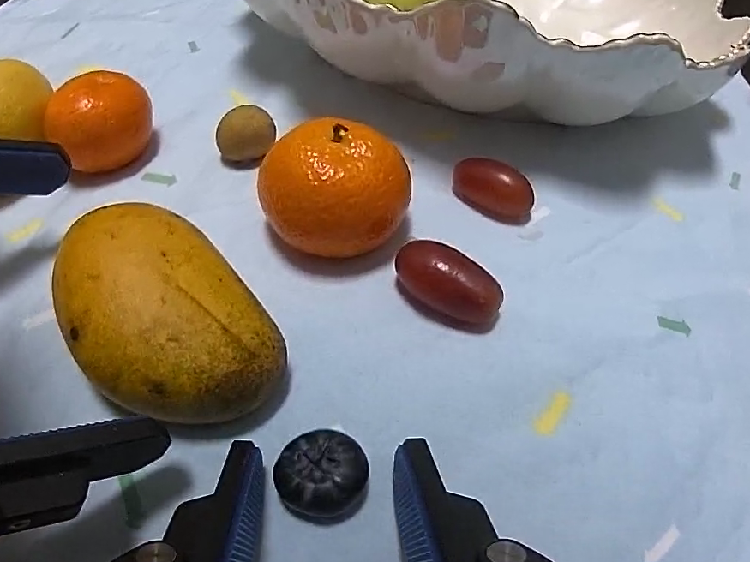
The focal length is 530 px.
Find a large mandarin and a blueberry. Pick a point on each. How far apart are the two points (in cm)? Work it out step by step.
Large mandarin: pixel (334, 184), depth ≈ 14.5 cm
Blueberry: pixel (321, 475), depth ≈ 11.5 cm
Offset across the image ≈ 7.3 cm
Depth offset = 14.5 - 11.5 = 3.0 cm
Distance = √(offset across the image² + depth offset²) = √(7.3² + 3.0²) = 7.9 cm
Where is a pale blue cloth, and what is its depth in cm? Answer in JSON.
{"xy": [615, 412], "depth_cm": 13.2}
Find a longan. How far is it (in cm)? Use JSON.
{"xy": [244, 136], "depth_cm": 18.6}
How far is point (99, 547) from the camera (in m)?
0.114
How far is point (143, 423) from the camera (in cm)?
10.6
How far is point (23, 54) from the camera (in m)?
0.263
